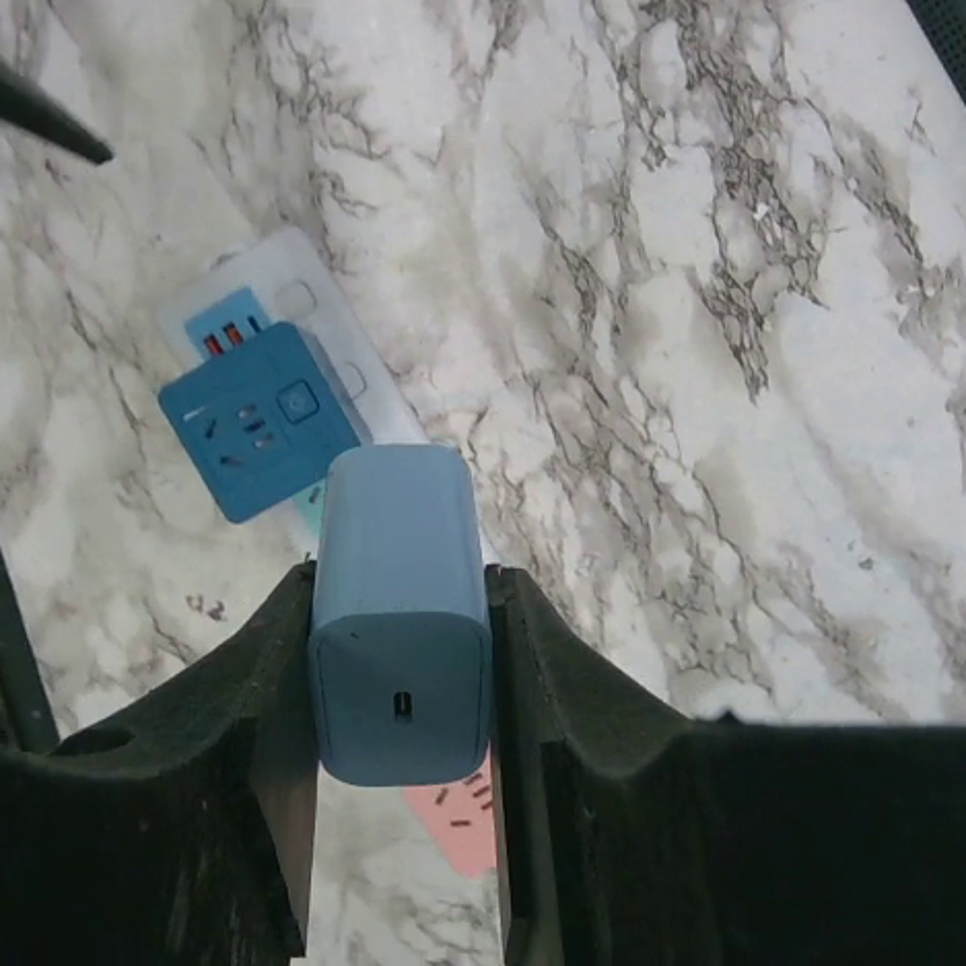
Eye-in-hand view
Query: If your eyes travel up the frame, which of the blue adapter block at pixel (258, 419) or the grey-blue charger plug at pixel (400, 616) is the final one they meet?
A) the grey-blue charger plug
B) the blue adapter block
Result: B)
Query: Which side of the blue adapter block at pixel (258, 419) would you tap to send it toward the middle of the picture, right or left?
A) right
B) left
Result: B)
